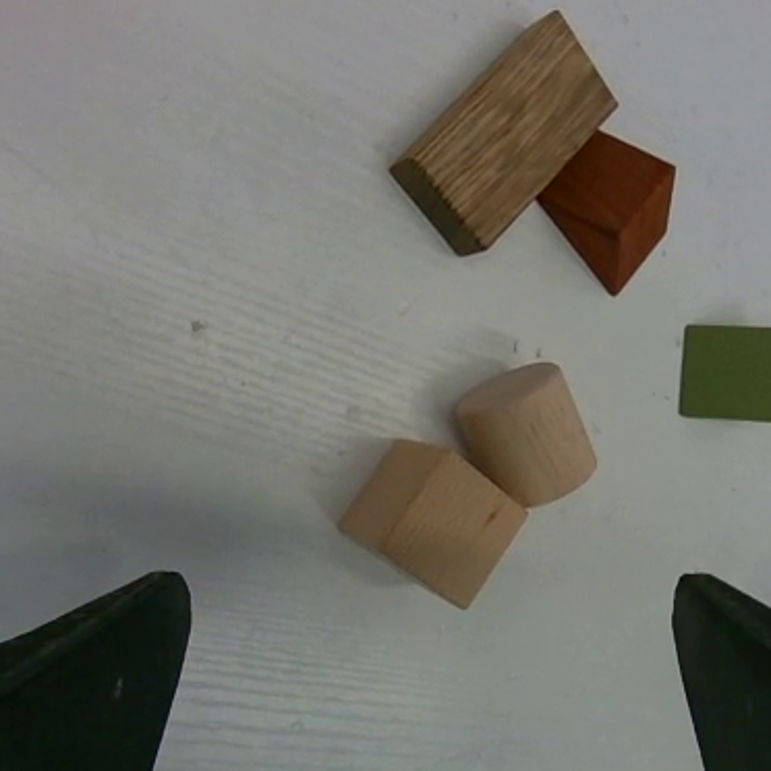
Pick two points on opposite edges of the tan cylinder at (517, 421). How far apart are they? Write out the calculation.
Physical size ≈ 3.7 cm
Edge pixels: (498, 373), (550, 502)
Size in the image = √((550 - 498)² + (502 - 373)²) = 139 px
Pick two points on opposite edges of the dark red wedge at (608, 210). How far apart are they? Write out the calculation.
Physical size ≈ 3.2 cm
Edge pixels: (574, 248), (657, 158)
Size in the image = √((657 - 574)² + (248 - 158)²) = 122 px
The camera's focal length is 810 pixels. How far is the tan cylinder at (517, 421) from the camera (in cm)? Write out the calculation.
Distance from the camera = focal length × physical size / size in the image = 810 × 3.7 / 139 = 21.6 cm
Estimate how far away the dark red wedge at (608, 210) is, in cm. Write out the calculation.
Distance from the camera = focal length × physical size / size in the image = 810 × 3.2 / 122 = 21.2 cm
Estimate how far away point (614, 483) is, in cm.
24.9
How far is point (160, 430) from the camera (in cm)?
18.5
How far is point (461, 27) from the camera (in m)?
0.206
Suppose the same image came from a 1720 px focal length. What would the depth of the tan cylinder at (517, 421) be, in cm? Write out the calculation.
Distance from the camera = focal length × physical size / size in the image = 1720 × 3.7 / 139 = 45.8 cm
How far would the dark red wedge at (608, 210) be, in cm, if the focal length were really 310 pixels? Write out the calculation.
Distance from the camera = focal length × physical size / size in the image = 310 × 3.2 / 122 = 8.1 cm
